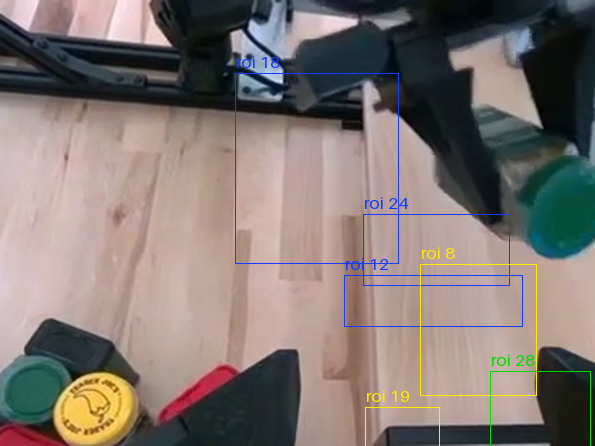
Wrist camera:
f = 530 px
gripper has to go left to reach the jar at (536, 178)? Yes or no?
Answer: no
